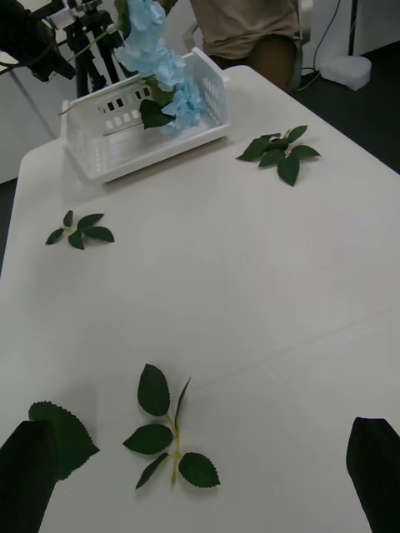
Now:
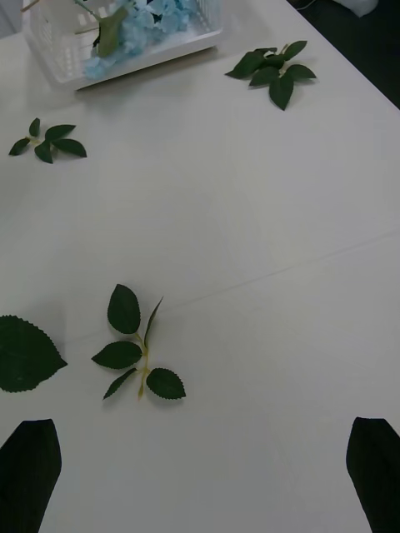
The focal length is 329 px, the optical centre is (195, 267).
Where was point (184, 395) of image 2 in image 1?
[218, 482]
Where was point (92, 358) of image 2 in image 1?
[124, 443]
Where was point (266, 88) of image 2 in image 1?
[274, 168]
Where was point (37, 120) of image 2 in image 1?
[70, 212]
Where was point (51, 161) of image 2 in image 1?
[82, 247]
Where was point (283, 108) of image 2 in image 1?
[292, 184]
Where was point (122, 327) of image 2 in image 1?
[152, 409]
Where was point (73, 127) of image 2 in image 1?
[102, 215]
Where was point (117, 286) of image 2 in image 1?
[146, 365]
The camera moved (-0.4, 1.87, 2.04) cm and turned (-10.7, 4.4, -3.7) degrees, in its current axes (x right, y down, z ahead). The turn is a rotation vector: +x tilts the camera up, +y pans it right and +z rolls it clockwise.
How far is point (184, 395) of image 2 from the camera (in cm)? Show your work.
In image 1: (218, 482)
Lens distortion: small
With the camera's turn undone = (218, 482) rotated by (10.7, -4.4, 3.7) degrees = (181, 403)
Disparity in y = 403 - 395 = 8 px, too small to triangulate
Depth by eye ≈ 33.0 cm
